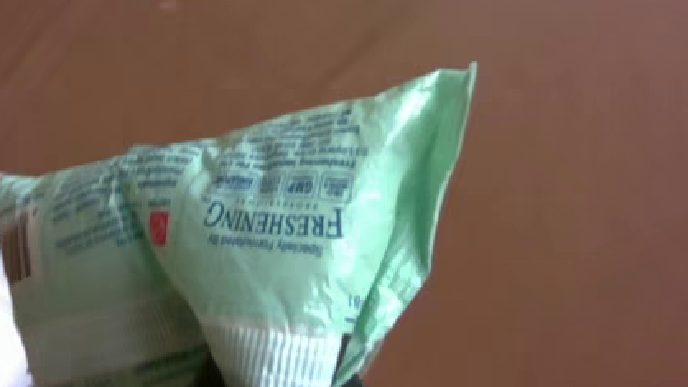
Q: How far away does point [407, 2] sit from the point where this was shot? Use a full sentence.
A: Seen from the camera, point [407, 2] lies at a depth of 0.308 m.
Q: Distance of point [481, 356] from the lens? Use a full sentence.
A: The range from the camera to point [481, 356] is 0.411 m.
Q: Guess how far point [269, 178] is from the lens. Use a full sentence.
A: Seen from the camera, point [269, 178] lies at a depth of 0.082 m.
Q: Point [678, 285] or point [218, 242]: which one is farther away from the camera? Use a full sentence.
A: From the camera's viewpoint, the farther of point [678, 285] and point [218, 242] is point [678, 285].
